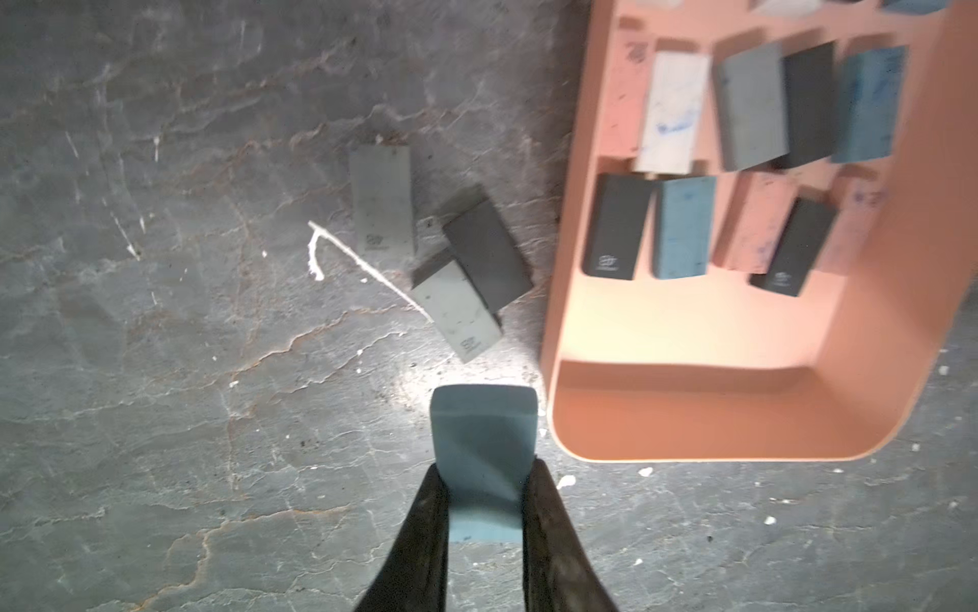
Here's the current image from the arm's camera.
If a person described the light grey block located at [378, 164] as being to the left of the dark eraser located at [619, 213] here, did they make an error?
no
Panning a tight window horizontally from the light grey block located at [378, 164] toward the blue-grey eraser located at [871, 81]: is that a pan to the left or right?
right
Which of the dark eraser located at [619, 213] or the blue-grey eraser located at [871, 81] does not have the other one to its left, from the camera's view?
the dark eraser
